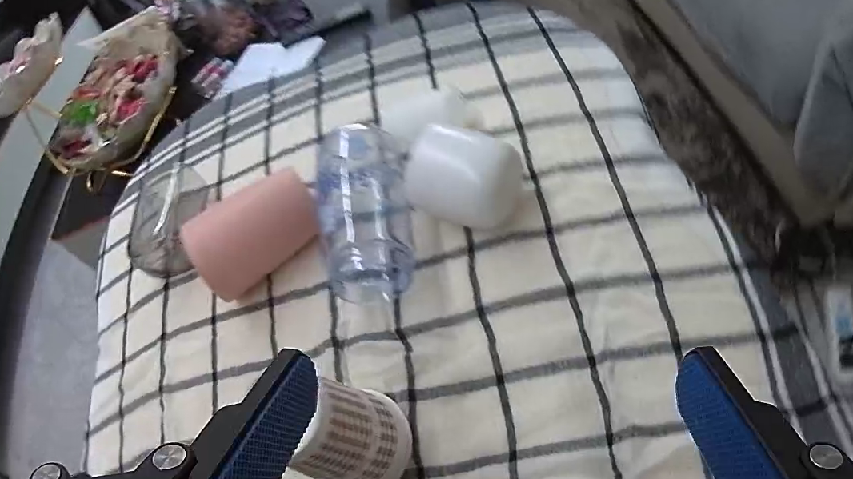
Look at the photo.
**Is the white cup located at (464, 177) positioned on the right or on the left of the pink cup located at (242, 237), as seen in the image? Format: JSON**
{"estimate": "right"}

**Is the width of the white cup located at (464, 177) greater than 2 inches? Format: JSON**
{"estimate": true}

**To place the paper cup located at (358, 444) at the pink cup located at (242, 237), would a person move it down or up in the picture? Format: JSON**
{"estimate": "up"}

